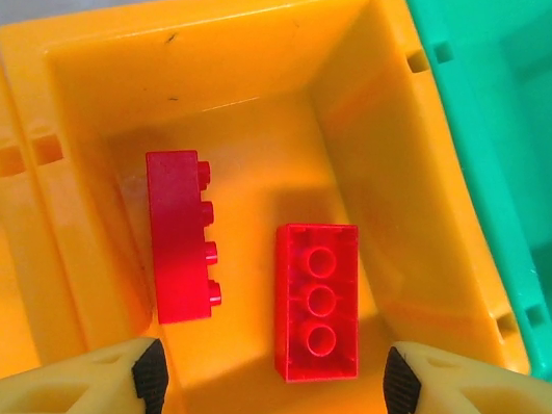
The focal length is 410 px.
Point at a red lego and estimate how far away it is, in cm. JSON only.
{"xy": [316, 320], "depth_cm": 17.2}
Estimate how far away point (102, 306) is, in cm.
10.4
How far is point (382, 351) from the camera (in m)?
0.20
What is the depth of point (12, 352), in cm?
16.6
